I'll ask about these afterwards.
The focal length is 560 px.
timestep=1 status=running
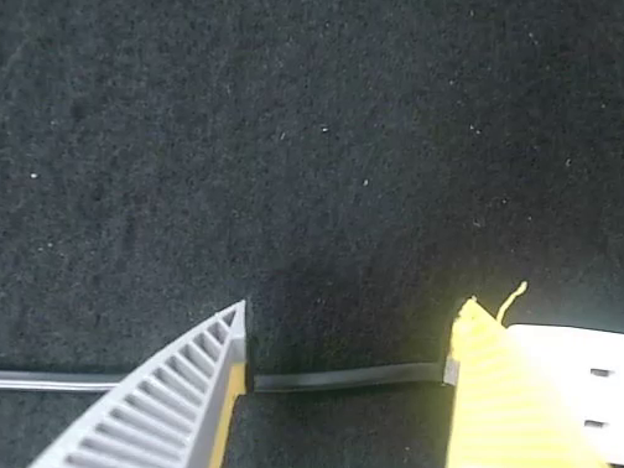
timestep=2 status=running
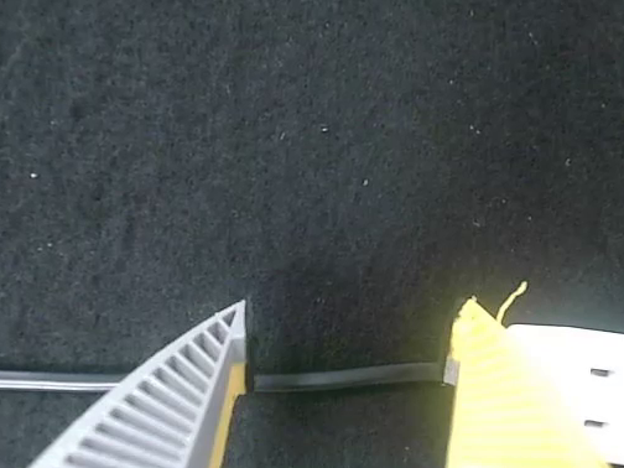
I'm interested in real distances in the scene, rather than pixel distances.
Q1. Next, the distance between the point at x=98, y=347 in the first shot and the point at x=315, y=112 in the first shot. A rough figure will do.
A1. It comes to 8 cm.

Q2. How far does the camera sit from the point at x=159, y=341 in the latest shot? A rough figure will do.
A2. I'd say 14 cm.

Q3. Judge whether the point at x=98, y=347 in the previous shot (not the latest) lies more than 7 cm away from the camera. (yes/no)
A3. Yes.

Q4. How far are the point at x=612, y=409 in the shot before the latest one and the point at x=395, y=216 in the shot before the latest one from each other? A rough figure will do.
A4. I'd say 7 cm.

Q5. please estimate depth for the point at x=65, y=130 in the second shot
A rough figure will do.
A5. 14 cm from the camera.

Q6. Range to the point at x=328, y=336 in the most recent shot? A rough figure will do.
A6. 15 cm or so.

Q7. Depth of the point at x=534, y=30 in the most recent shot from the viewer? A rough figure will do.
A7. The depth is 16 cm.

